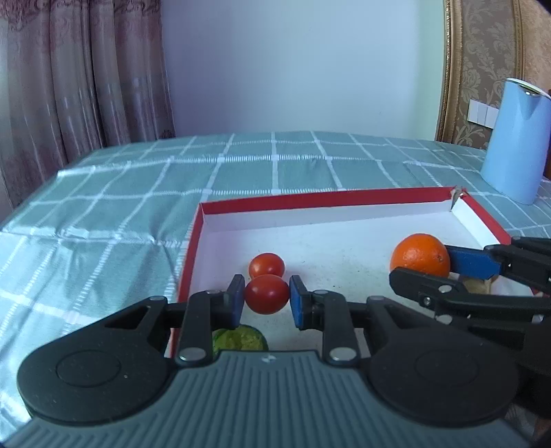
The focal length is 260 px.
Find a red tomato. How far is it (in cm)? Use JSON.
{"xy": [267, 293], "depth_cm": 13.6}
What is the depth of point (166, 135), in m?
1.196
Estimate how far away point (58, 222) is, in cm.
27.9
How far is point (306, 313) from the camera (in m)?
0.099
